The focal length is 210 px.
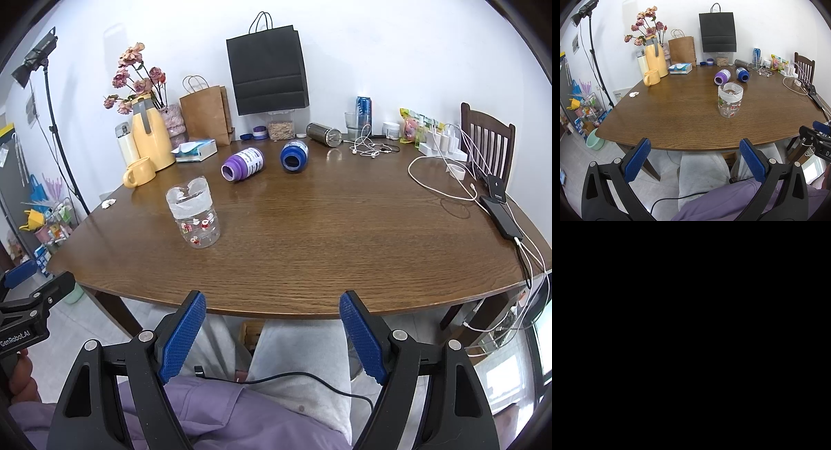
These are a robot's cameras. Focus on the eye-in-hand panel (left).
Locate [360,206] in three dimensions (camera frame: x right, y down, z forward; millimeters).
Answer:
(153, -50, 352)

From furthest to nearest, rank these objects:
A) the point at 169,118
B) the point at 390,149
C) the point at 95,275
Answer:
the point at 169,118
the point at 390,149
the point at 95,275

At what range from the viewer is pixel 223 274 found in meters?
0.269

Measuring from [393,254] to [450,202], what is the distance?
0.810 feet

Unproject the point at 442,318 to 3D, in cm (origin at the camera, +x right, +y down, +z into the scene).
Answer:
(84.5, 41.9, 74.6)

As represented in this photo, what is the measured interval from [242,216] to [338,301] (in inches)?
8.85

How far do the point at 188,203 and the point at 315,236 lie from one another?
181mm

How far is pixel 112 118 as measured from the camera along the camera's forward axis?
2.667ft

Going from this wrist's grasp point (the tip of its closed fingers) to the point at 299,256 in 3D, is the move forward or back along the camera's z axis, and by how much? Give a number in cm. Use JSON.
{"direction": "forward", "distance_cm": 14.7}

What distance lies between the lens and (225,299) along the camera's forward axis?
0.773 ft

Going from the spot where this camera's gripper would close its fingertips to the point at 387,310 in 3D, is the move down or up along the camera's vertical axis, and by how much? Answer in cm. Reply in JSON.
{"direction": "down", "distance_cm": 4.5}

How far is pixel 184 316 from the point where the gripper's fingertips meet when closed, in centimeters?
6.1

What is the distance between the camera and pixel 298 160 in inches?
18.68

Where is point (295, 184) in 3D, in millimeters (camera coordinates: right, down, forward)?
(46, -104, 439)

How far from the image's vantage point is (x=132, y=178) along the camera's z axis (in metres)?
0.581

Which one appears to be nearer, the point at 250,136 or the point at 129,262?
the point at 129,262

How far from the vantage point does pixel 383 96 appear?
0.652m

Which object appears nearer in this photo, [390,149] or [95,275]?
[95,275]

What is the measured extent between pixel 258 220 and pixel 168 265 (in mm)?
164

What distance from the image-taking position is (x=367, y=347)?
72 millimetres

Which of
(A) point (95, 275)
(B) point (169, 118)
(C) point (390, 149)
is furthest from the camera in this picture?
(B) point (169, 118)

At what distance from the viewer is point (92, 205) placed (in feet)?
4.125

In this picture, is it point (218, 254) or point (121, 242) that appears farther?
point (121, 242)

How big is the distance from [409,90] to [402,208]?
27.66 inches

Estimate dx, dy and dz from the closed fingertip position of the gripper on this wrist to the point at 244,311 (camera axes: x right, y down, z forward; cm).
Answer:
(-3.4, 4.7, 9.3)

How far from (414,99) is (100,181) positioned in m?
1.903

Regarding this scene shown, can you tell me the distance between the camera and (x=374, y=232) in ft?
0.963
